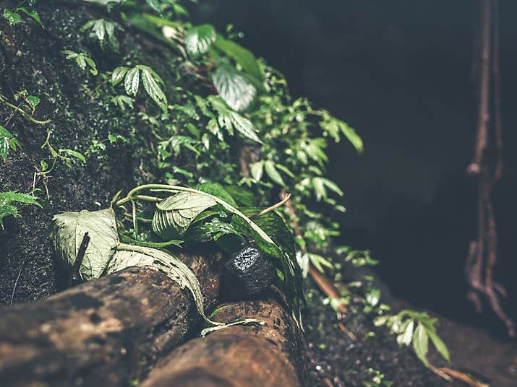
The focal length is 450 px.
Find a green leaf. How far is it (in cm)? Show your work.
Location: (157, 264)
Endpoints: (117, 250), (199, 287)
Size in pixels = √((199 - 117)² + (287 - 250)²) = 90 px
Physical size ≈ 8.8 cm
Distance = focal length × physical size / size in pixels = 450 × 8.8 / 90 = 44.0 cm
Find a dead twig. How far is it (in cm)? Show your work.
Location: (79, 260)
Endpoints: (72, 284), (87, 232)
Size in pixels = √((87 - 72)² + (284 - 232)²) = 54 px
Physical size ≈ 5.2 cm
Distance = focal length × physical size / size in pixels = 450 × 5.2 / 54 = 43.3 cm
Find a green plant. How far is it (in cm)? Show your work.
Location: (175, 231)
Endpoints: (56, 229), (292, 242)
Size in pixels = √((292 - 56)² + (242 - 229)²) = 236 px
Physical size ≈ 25.4 cm
Distance = focal length × physical size / size in pixels = 450 × 25.4 / 236 = 48.4 cm
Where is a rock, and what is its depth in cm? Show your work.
Location: (247, 273)
Endpoints: (223, 289), (268, 258)
Size in pixels = √((268 - 223)² + (289 - 258)²) = 55 px
Physical size ≈ 5.8 cm
Distance = focal length × physical size / size in pixels = 450 × 5.8 / 55 = 47.5 cm
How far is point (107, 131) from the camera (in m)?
0.578
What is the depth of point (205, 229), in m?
0.483
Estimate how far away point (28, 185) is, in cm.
49.5
